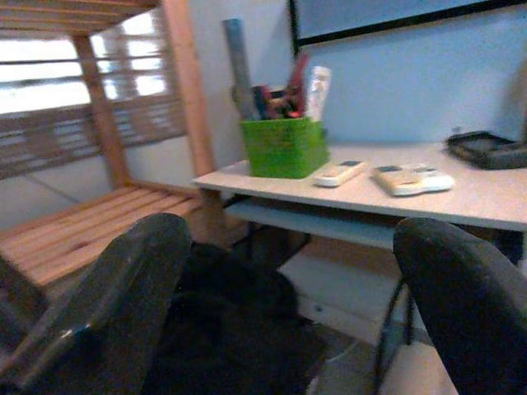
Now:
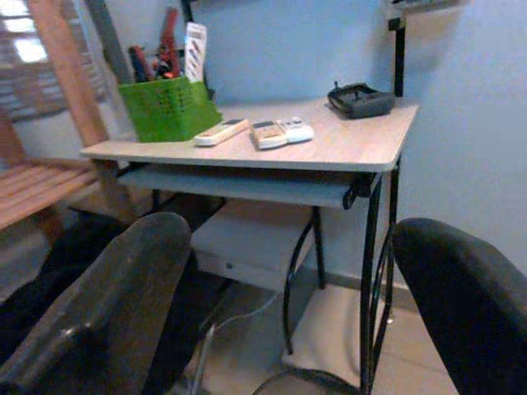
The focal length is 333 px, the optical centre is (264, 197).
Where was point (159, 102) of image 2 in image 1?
[280, 140]
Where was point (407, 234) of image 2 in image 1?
on the gripper
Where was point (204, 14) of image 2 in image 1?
[314, 56]
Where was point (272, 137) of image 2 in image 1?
[408, 185]
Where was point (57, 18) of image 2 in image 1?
[192, 59]
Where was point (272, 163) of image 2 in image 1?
[412, 212]
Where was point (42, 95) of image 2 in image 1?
[150, 124]
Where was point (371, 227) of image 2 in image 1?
hidden
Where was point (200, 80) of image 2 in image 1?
[319, 119]
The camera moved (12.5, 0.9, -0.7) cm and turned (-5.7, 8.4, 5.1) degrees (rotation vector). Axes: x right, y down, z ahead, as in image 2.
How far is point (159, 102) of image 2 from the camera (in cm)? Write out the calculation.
In image 1: (280, 140)
Lens distortion: small
Corrected for the turn = (280, 140) rotated by (5.7, -8.4, -5.1) degrees = (224, 106)
Parallax in x = 224 - 159 = 65 px
Pixels from centre = 224 - 264 = -40 px
Depth = (focal length * move right - pixels from centre * move ahead) / parallax = (333 * 12.5 - (-40) * (-0.7)) / 65 = (4162.5 - 28) / 65 = 4134.5 / 65 = 63.6 cm
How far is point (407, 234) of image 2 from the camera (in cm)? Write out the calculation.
In image 1: it moves with the camera, so can't triangulate
Estimated depth ~ 9.4 cm
